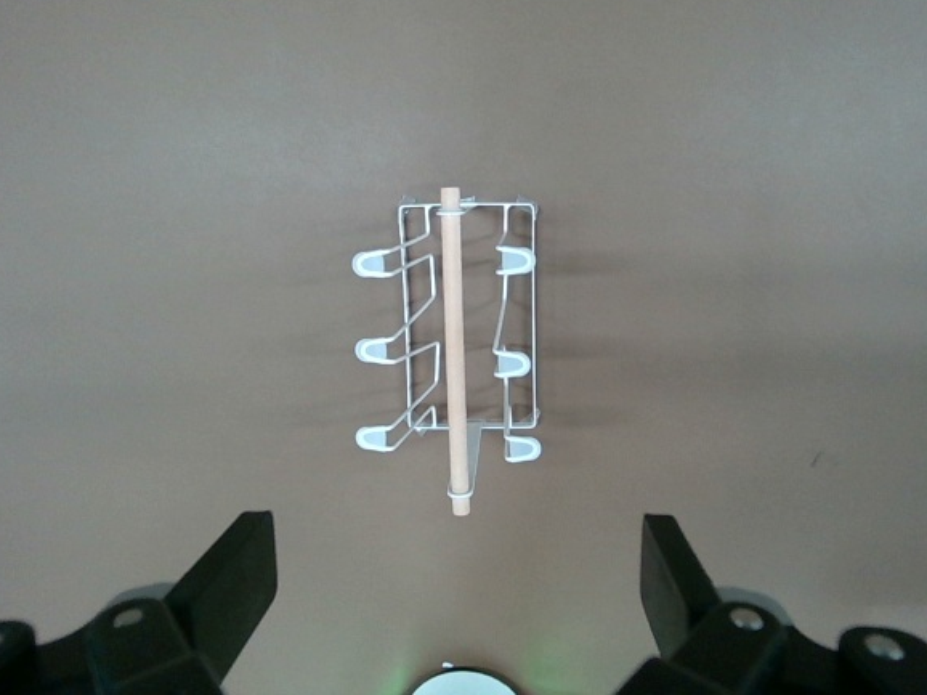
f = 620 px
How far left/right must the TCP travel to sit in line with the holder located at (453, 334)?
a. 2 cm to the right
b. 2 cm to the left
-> b
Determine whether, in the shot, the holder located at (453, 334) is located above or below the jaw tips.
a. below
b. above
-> b
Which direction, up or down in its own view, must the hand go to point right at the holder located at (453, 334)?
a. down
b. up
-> b
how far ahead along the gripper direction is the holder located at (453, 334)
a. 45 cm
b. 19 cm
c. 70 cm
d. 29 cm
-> d
